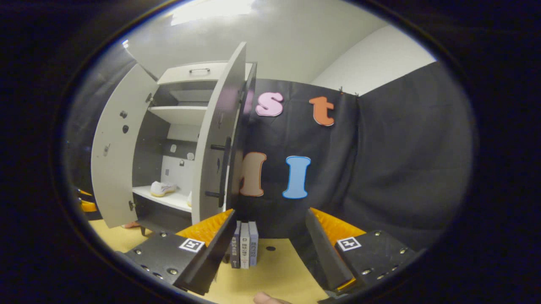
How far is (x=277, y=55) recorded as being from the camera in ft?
4.65

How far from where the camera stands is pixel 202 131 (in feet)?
0.68

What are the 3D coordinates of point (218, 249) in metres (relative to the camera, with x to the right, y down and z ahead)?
(-0.041, 0.084, 0.075)

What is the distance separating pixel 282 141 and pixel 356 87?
0.97 m

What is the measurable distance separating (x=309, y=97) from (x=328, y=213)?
0.99 m

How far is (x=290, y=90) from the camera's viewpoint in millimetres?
937

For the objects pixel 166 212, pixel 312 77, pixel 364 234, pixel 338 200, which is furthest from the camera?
pixel 312 77

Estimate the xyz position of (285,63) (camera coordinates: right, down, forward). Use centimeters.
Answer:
(22.3, -155.2, 156.9)

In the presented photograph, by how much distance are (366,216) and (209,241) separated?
3.035ft

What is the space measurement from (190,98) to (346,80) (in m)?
1.48

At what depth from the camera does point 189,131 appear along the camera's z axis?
2.340 ft

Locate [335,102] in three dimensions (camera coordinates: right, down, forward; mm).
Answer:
(513, -470, 911)

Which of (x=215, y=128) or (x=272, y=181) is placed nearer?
(x=215, y=128)

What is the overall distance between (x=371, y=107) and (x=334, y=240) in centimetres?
107.9

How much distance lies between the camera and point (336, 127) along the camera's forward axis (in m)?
0.88

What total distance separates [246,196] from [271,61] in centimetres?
201.5

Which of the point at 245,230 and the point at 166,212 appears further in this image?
the point at 166,212

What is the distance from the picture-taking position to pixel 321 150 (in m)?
0.87

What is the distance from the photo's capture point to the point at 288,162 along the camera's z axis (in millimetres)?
855

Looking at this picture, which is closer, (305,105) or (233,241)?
(233,241)

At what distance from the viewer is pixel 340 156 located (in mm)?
834

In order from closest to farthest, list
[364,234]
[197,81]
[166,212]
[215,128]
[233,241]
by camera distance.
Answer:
[364,234]
[215,128]
[233,241]
[197,81]
[166,212]

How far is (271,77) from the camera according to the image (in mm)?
1962
